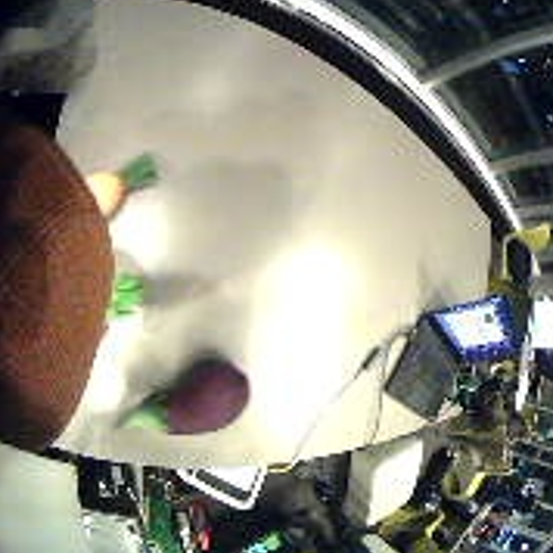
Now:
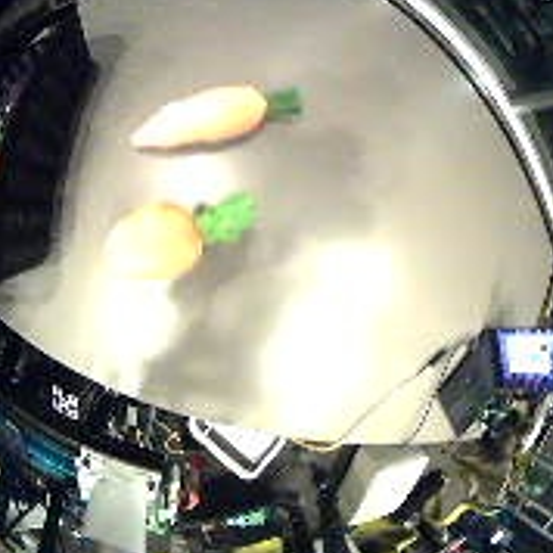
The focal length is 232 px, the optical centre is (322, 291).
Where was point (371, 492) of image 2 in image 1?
[376, 490]
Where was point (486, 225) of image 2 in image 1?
[393, 215]
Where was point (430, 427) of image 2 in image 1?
[391, 422]
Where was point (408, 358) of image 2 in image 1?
[340, 368]
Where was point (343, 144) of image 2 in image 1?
[208, 188]
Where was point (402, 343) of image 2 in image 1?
[325, 356]
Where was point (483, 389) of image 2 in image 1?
[439, 371]
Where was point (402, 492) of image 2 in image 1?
[408, 481]
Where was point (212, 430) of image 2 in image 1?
[200, 471]
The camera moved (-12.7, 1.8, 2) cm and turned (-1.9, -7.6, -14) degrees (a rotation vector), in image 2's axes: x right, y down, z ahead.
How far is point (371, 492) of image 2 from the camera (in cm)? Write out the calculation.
In image 1: (376, 490)
Lens distortion: too large to triangulate
Estimated depth ≈ 111.7 cm
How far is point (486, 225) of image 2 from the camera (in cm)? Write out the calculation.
In image 1: (393, 215)
Lens distortion: too large to triangulate
Estimated depth ≈ 51.8 cm
